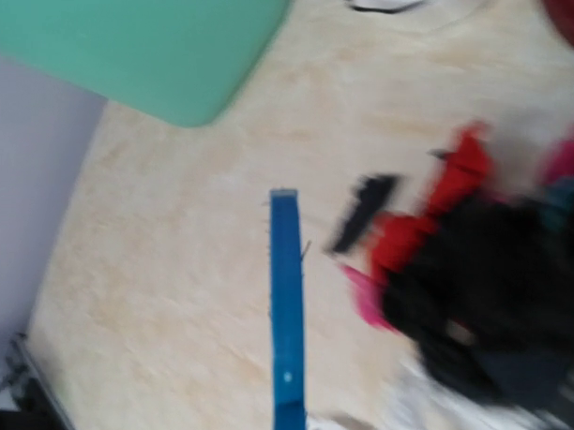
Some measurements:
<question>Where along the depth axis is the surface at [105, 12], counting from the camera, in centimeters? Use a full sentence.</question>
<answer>Measured from the camera, the surface at [105, 12] is 32.6 cm away.</answer>
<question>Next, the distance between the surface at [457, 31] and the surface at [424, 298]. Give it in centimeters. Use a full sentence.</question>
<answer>The surface at [424, 298] lies at a distance from the surface at [457, 31] of about 18.8 cm.</answer>
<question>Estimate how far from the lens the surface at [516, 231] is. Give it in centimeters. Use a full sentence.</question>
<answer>The z-distance from the camera to the surface at [516, 231] is 19.3 cm.</answer>
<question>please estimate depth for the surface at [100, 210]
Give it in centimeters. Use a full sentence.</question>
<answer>From the lens, the surface at [100, 210] is about 56.9 cm away.</answer>
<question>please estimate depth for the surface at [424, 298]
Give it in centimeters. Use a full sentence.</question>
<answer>The camera is separated from the surface at [424, 298] by 20.5 cm.</answer>
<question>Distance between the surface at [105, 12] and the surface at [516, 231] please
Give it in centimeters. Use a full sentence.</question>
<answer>The estimated distance from the surface at [516, 231] to the surface at [105, 12] is 31.1 cm.</answer>
